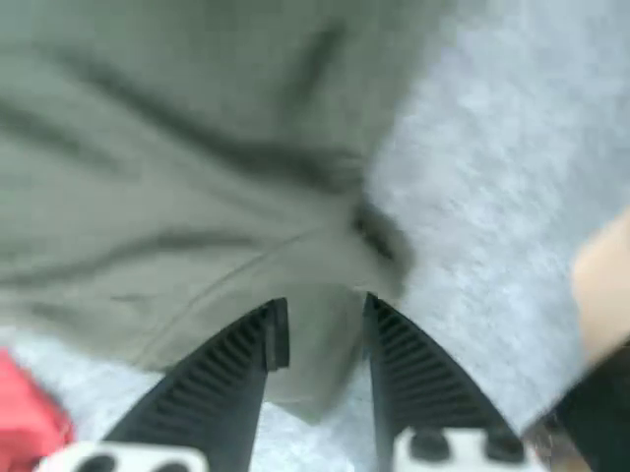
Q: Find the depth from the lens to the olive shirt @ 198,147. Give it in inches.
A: Depth: 7.6 inches.
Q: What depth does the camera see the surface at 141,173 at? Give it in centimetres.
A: It's roughly 19.7 centimetres from the lens.
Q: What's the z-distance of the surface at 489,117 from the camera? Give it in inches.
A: Its depth is about 7.4 inches.
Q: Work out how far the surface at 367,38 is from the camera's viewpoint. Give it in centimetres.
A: It's 17.7 centimetres away.
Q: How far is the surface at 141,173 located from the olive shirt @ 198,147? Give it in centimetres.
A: 2.9 centimetres or so.
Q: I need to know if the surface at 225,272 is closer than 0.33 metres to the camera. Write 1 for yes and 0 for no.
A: 1
